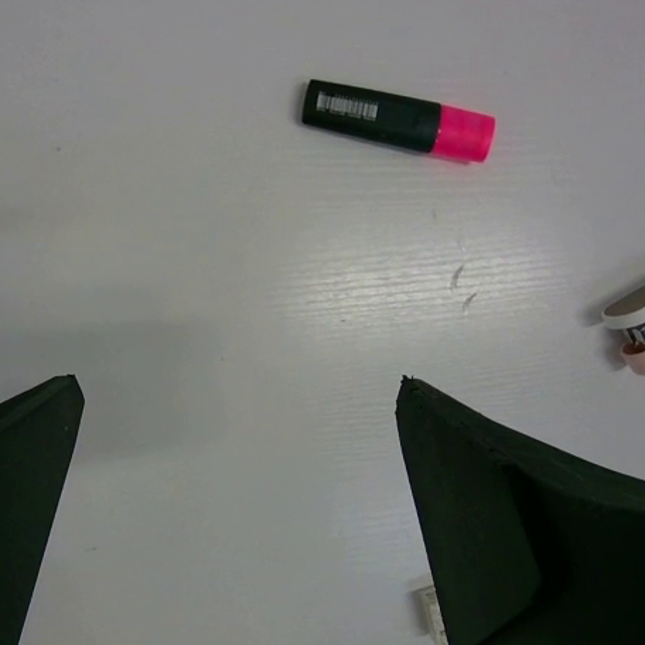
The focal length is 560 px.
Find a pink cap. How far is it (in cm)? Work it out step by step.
Location: (466, 136)
Edges: (459, 160), (469, 112)
Span in pixels = sqrt((469 - 459)**2 + (160 - 112)**2) = 49 px
Real span ~ 2.6 cm
Depth = focal length * real span / span in pixels = 560 * 2.6 / 49 = 29.7 cm
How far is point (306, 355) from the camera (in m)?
0.31
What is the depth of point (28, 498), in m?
0.12
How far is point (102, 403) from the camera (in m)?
0.30
